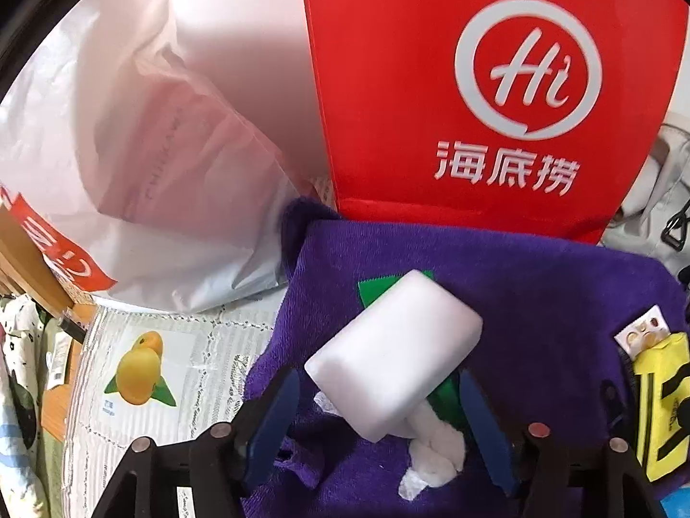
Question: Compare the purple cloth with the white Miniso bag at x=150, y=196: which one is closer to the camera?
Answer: The white Miniso bag.

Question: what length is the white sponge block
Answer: 79 mm.

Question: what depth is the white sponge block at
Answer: 135 mm.

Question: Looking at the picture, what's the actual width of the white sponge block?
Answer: 52 mm.

